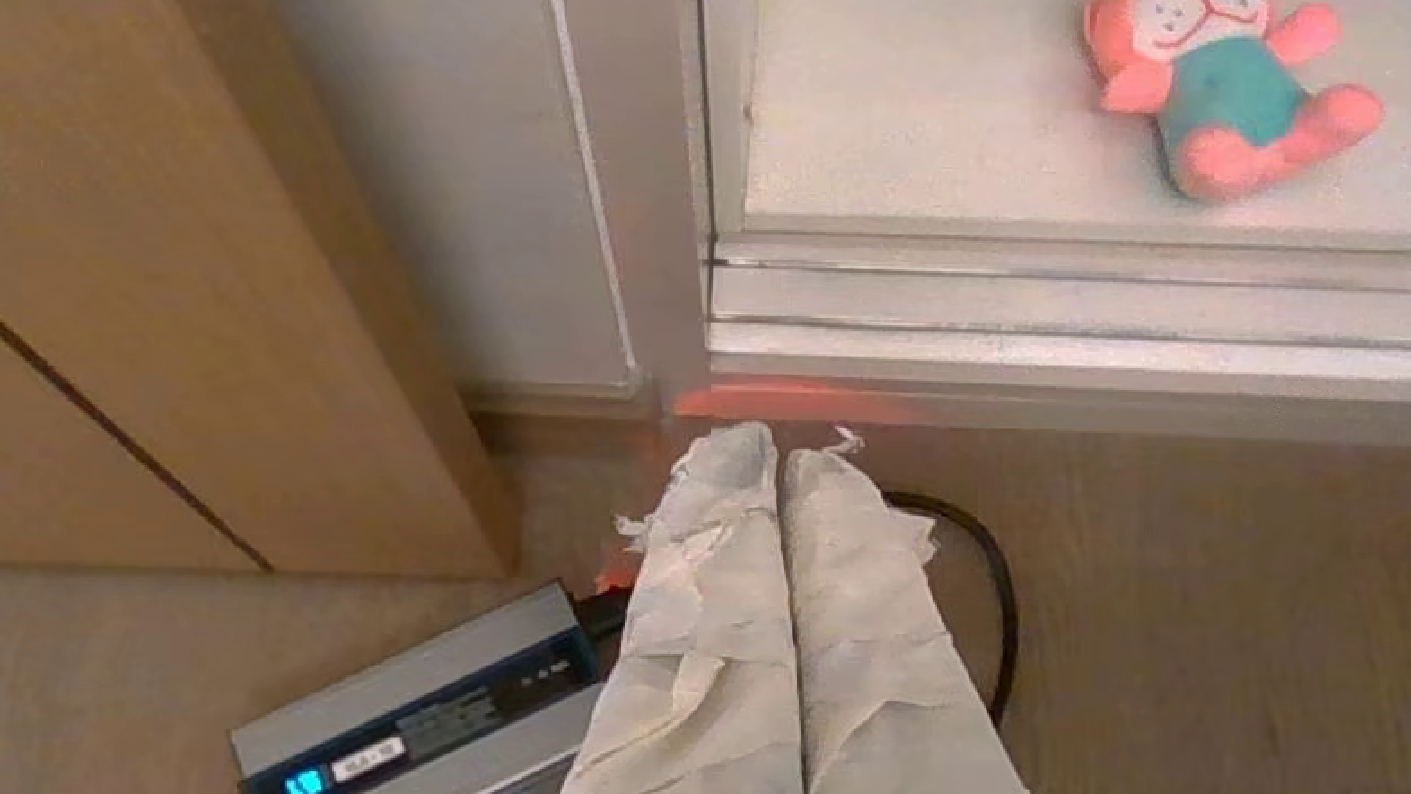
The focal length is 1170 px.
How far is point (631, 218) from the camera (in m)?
0.587
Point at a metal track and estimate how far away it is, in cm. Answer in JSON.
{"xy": [1209, 306], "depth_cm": 70.4}
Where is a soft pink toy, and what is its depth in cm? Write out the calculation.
Position in the image: (1218, 67)
Endpoints: (1129, 114), (1328, 9)
Span in the image = √((1328 - 1129)² + (114 - 9)²) = 225 px
True span ≈ 12.9 cm
Distance from the camera = focal length · true span / span in the image = 1170 · 12.9 / 225 = 67.1 cm
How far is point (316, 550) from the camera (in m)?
0.697
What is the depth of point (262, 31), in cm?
36.7
